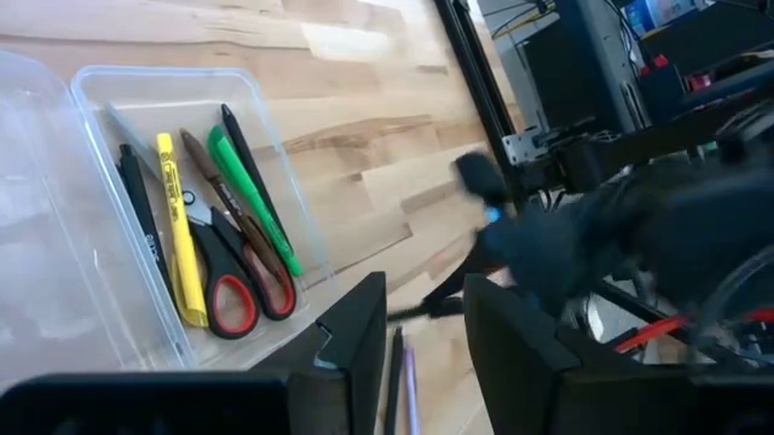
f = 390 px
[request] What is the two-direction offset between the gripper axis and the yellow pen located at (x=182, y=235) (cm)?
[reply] Go 15.5 centimeters left and 4.6 centimeters down.
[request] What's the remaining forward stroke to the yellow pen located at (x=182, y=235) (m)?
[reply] Estimated 0.154 meters.
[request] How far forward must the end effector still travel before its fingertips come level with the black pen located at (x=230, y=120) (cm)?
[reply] Around 24.2 centimeters forward.
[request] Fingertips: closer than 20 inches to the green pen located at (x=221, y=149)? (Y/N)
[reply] Y
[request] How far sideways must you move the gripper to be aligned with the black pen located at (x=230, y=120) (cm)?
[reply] Approximately 14.6 centimeters left.
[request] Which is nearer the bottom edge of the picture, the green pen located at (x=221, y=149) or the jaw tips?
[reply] The jaw tips are closer to the bottom edge than the green pen located at (x=221, y=149).
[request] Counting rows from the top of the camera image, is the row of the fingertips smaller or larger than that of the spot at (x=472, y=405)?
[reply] The row number is smaller for the fingertips.
